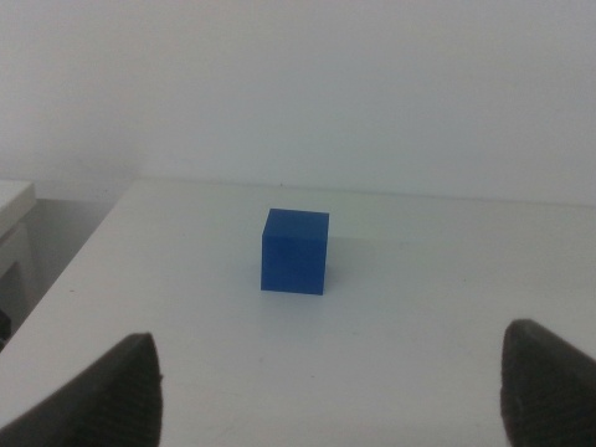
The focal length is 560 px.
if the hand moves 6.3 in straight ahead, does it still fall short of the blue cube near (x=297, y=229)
Yes
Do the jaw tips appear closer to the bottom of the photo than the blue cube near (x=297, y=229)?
Yes
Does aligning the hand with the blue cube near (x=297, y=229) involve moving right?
No
